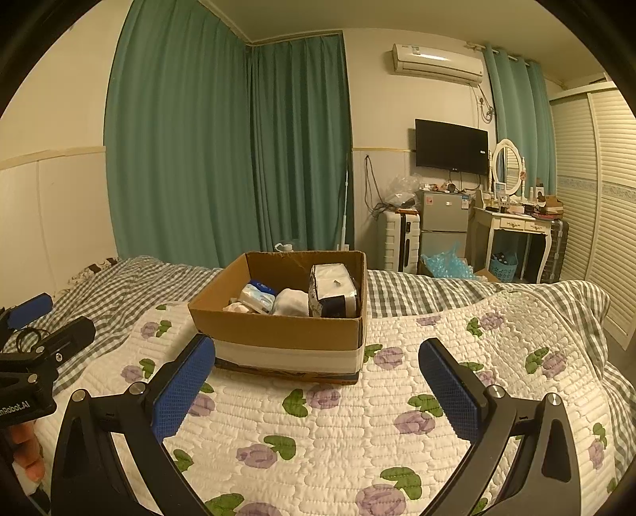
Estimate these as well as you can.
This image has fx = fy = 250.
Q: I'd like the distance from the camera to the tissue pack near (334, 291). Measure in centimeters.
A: 27.3 cm
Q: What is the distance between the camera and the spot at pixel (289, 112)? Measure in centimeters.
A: 192.3 cm
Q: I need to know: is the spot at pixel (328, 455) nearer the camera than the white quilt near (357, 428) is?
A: yes
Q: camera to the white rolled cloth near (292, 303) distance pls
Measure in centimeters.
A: 36.8 cm
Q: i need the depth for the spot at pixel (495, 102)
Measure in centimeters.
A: 145.5 cm
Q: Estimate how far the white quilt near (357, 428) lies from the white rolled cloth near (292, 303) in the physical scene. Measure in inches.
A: 8.1 in
